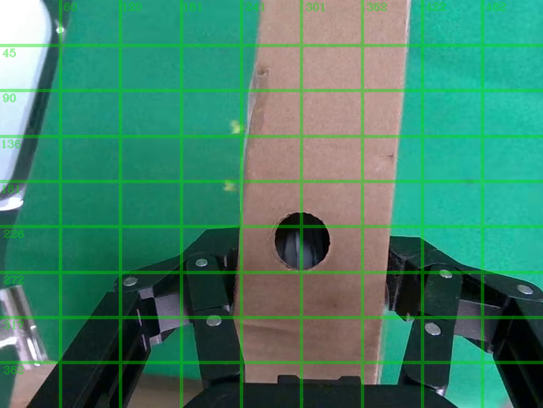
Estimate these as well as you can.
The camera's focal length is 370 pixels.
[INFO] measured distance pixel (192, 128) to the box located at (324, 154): 24 centimetres
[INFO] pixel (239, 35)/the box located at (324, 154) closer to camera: the box located at (324, 154)
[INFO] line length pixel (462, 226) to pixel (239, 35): 29 centimetres
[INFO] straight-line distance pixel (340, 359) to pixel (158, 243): 24 centimetres
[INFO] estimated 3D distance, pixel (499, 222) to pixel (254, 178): 34 centimetres
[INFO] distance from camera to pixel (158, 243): 33 centimetres
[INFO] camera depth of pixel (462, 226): 36 centimetres
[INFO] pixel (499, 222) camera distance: 37 centimetres
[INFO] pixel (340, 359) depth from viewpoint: 12 centimetres
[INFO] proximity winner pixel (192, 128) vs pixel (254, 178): pixel (254, 178)
